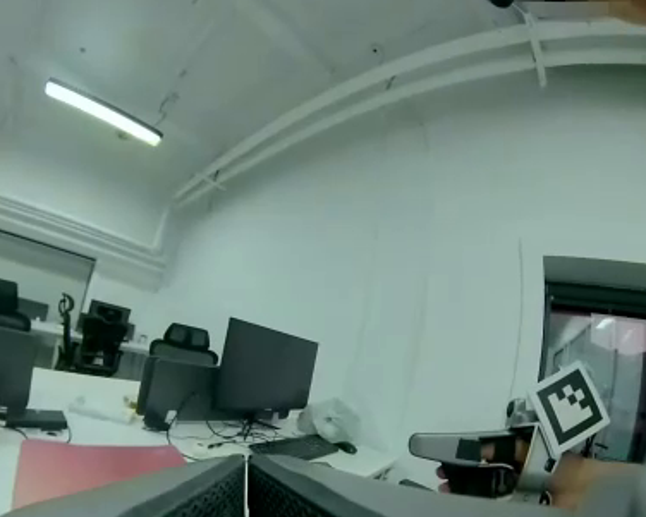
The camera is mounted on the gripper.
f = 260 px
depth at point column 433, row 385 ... 117.6cm
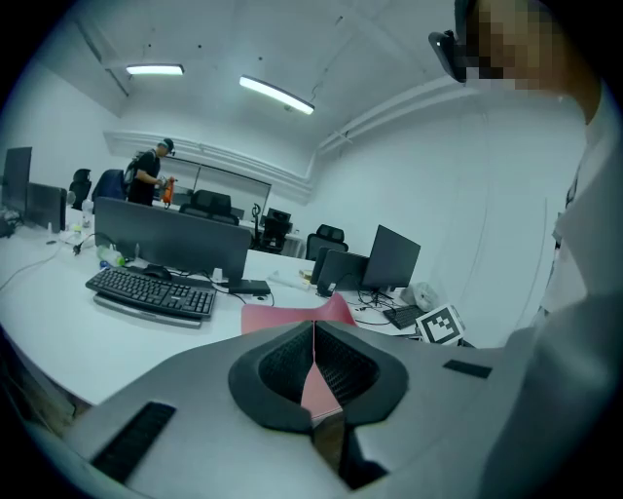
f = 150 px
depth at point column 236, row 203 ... 323.4cm
